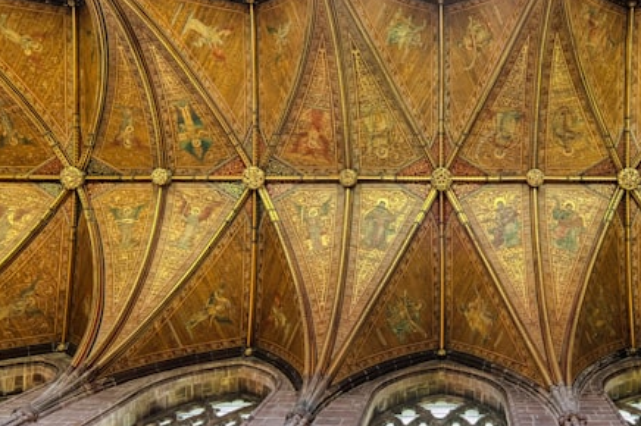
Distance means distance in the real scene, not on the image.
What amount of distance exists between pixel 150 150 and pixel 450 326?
8127 millimetres

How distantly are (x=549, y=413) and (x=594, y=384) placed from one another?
1.73 meters

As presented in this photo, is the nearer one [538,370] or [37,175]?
[538,370]

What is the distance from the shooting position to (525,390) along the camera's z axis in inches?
517

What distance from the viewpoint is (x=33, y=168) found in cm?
1748

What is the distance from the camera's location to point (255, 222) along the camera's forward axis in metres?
16.2

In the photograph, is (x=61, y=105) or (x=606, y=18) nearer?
(x=606, y=18)

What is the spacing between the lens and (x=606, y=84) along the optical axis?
44.9 ft

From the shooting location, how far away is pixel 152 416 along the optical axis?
14800mm

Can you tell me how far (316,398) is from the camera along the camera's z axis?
12909mm

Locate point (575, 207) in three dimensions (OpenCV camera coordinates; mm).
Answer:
(5909, -101, 14379)

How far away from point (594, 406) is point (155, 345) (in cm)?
953

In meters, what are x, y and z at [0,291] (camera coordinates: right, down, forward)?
(-6.89, 1.71, 17.11)

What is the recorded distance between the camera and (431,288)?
50.2ft

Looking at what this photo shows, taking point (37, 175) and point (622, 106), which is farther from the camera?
point (37, 175)

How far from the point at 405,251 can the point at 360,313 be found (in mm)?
1725

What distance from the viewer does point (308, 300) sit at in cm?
1513

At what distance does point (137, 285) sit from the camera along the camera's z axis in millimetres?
16271

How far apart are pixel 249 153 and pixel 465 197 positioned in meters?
5.11

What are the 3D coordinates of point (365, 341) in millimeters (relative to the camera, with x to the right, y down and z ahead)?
(1093, 2787, 14698)

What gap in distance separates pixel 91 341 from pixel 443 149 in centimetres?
863
